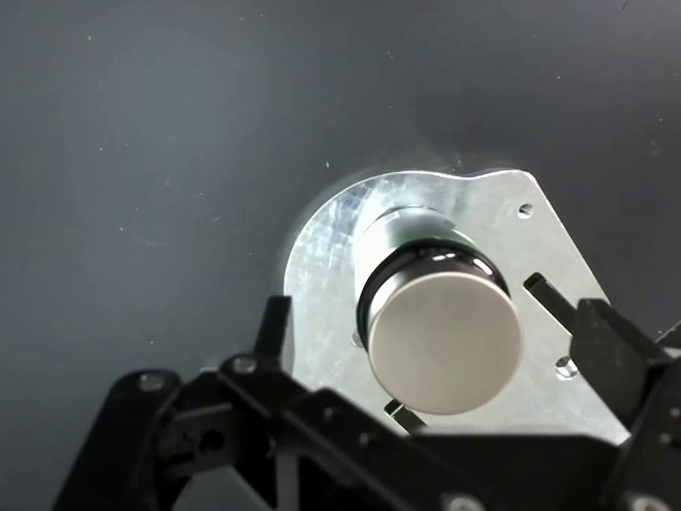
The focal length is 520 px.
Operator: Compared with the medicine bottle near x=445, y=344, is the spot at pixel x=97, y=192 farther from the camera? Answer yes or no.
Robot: Yes
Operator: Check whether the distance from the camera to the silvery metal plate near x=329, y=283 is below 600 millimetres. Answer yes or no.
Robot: Yes
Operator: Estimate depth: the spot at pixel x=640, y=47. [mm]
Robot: 285 millimetres
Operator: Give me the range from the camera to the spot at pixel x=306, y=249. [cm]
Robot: 29.8 centimetres
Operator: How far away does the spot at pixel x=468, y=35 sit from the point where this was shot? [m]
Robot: 0.287 metres
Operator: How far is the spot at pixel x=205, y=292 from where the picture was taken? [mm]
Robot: 327 millimetres
